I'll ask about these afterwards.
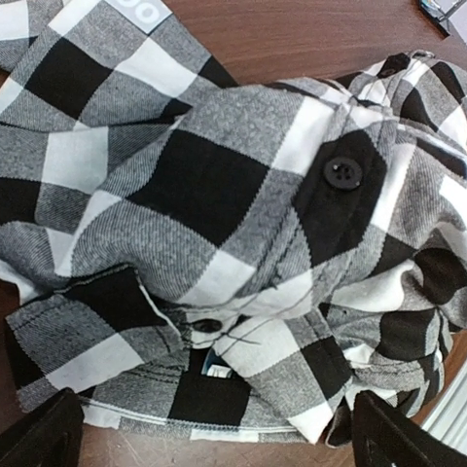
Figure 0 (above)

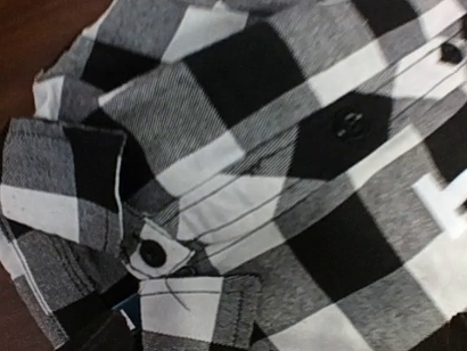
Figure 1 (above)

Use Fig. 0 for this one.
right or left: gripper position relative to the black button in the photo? left
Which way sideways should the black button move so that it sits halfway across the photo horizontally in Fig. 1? left
